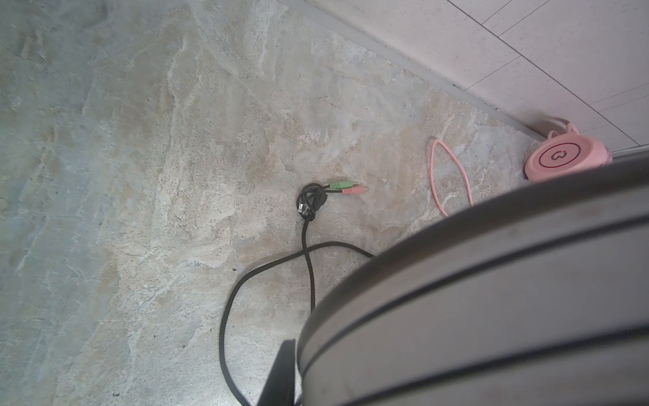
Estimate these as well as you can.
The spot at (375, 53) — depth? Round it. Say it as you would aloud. thirty-six centimetres
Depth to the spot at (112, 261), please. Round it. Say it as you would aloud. nineteen centimetres
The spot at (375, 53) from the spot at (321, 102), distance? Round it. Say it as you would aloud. thirteen centimetres
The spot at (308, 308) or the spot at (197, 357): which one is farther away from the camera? the spot at (308, 308)
